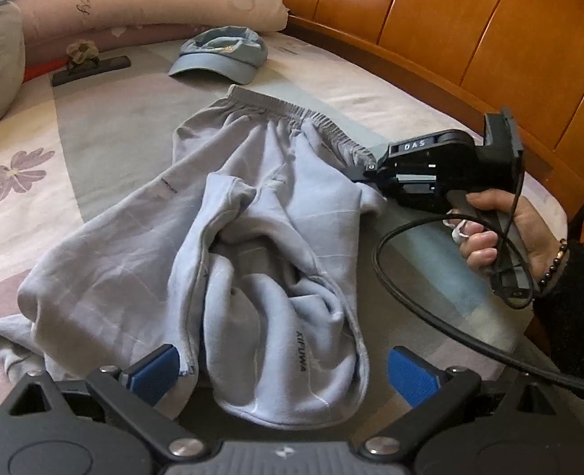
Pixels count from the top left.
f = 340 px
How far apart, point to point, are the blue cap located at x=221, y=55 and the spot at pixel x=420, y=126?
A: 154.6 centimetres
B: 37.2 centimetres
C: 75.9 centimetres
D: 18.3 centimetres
B: 37.2 centimetres
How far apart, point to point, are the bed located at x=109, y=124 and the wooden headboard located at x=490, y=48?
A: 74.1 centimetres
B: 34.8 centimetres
A: 74.1 centimetres
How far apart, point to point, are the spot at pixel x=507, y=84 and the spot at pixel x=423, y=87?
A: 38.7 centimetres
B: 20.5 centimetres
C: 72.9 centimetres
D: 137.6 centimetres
B: 20.5 centimetres
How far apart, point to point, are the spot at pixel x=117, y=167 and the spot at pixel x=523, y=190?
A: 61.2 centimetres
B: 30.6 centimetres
A: 61.2 centimetres
